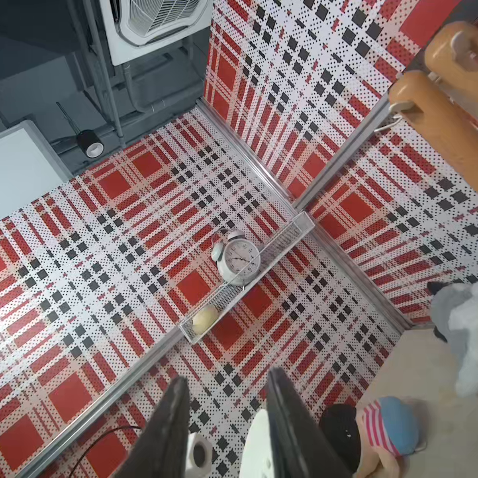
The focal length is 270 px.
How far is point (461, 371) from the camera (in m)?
0.434
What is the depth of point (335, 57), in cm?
53.4
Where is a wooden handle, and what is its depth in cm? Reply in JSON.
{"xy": [435, 118], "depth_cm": 15.6}
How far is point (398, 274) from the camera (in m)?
0.738
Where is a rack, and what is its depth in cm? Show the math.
Location: (225, 294)
Endpoints: (184, 335), (307, 214)
Size in pixels = √((307 - 184)² + (335 - 214)²) = 173 px
True size ≈ 44.9 cm
Depth = focal length × true size / size in pixels = 270 × 44.9 / 173 = 70.1 cm
